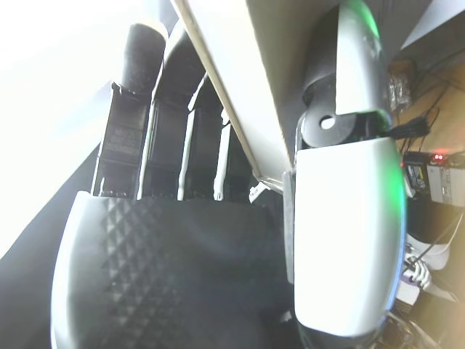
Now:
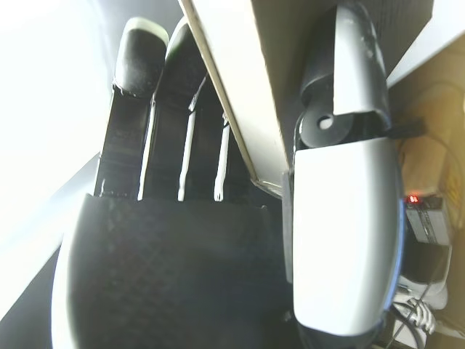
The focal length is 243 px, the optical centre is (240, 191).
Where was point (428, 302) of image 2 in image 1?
[427, 262]
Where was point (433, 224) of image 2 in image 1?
[452, 183]
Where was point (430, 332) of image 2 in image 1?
[424, 288]
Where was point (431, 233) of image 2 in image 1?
[448, 193]
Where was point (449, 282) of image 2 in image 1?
[453, 245]
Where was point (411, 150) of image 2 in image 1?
[445, 106]
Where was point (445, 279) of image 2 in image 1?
[449, 242]
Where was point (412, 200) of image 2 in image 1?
[436, 157]
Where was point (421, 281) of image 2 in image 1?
[425, 241]
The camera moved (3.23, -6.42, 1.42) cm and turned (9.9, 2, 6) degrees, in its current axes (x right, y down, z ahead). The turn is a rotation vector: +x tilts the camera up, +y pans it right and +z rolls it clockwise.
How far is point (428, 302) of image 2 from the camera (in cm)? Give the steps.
Same point in image 1: (427, 262)
Lens distortion: too large to triangulate
Depth by eye ≈ 95.6 cm
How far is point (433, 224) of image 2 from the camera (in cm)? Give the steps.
Same point in image 1: (452, 183)
Lens distortion: too large to triangulate
Depth by eye ≈ 72.3 cm
